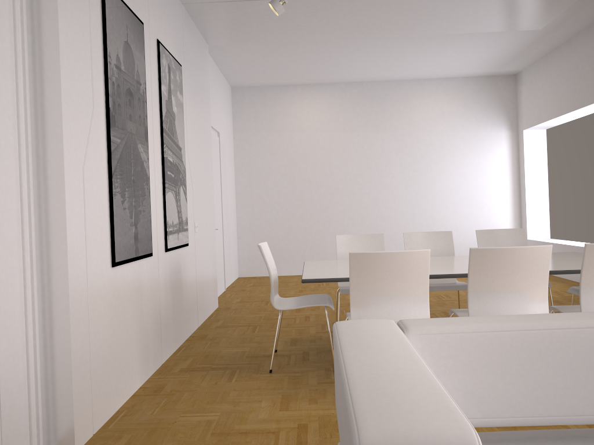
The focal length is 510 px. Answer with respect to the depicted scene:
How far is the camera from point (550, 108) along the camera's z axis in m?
8.05

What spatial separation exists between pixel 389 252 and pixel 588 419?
5.53ft

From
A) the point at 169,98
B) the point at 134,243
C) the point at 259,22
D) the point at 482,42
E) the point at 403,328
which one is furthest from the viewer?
the point at 482,42

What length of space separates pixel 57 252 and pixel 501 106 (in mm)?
8606

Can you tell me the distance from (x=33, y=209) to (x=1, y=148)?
1.09 ft

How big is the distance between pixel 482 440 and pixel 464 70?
845 cm

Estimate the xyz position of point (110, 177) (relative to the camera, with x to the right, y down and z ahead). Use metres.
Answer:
(-1.14, -0.21, 3.16)

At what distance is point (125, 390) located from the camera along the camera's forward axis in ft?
10.8

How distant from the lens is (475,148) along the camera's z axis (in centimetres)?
935

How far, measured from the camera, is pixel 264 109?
945 cm

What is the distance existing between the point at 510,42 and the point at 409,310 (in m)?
5.84

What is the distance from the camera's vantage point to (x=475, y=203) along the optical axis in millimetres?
9347

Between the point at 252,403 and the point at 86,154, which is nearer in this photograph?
the point at 86,154

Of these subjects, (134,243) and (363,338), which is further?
(134,243)

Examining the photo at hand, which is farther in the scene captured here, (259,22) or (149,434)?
(259,22)

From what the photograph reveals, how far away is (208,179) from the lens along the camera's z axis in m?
6.22

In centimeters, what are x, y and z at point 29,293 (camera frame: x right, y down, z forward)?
(-130, 40, 249)

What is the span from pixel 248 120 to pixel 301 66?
1.66 metres

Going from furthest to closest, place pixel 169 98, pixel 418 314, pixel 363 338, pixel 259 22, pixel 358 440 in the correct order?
1. pixel 259 22
2. pixel 169 98
3. pixel 418 314
4. pixel 363 338
5. pixel 358 440

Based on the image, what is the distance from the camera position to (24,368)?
8.06ft

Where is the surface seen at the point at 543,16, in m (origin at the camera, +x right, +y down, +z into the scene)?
(2.86, -2.26, 5.96)

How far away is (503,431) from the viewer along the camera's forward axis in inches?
58.3

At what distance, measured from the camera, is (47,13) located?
8.49 feet
